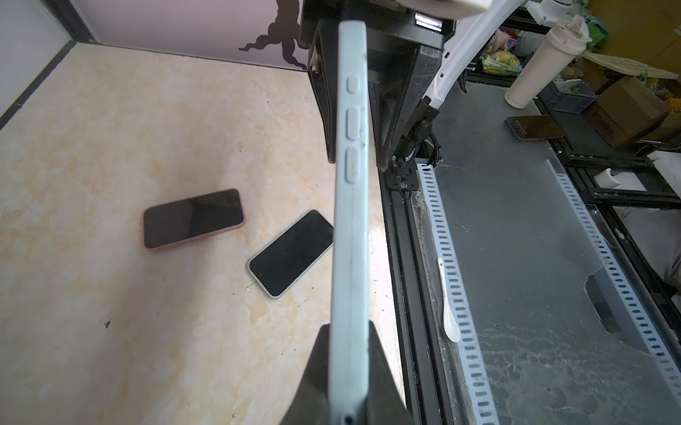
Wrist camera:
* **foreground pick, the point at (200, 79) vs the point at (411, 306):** The point at (411, 306)
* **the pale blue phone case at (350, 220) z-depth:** 2.8 inches
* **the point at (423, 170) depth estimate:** 21.1 inches
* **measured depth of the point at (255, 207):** 17.2 inches
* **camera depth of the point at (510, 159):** 23.7 inches
